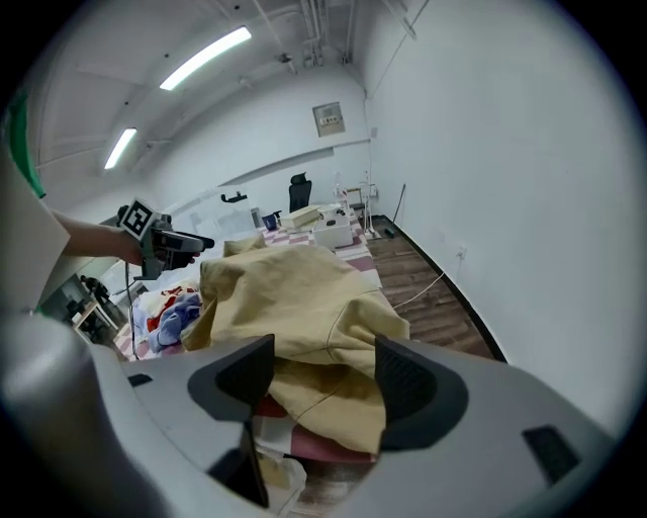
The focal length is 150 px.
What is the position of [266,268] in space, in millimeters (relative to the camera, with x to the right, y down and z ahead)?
(-89, 9, 235)

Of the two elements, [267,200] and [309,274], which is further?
[267,200]

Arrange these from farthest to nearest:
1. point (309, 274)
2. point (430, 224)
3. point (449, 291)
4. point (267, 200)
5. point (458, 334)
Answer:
point (267, 200)
point (430, 224)
point (449, 291)
point (458, 334)
point (309, 274)

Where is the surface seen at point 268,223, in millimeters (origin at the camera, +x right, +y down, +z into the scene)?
(-327, -242, 883)

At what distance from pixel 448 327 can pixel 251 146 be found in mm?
3708

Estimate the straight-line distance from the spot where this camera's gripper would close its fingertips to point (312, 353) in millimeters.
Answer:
74

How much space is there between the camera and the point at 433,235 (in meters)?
1.25

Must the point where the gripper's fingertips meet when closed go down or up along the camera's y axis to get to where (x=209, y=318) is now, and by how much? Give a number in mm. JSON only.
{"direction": "down", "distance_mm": 48}

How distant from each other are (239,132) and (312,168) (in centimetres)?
160.2

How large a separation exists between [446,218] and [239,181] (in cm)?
348.1

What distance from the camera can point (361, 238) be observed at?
50.8 centimetres

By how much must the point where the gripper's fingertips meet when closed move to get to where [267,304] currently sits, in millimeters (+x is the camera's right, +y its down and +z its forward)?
(-72, 6, 101)

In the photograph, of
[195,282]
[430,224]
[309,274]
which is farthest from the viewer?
[430,224]

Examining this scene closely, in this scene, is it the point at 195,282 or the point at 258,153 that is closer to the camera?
the point at 195,282

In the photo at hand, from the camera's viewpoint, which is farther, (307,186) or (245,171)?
(245,171)

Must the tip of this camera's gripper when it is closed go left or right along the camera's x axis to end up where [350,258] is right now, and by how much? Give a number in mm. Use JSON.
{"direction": "right", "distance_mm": 83}

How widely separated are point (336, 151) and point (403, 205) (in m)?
1.59

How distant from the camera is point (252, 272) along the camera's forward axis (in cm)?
21.8

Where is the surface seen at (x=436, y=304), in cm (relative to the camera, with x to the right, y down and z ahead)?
(88.1, 31.7, 100.3)

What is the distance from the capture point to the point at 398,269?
1463mm

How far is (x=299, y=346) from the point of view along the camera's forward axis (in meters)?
0.16

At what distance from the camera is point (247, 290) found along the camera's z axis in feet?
0.66

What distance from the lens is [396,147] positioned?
150.4cm

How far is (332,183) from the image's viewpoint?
2.71 metres

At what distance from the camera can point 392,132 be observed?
1449mm

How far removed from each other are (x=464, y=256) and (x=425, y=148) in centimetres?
97.3

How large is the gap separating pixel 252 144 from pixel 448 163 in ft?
9.97
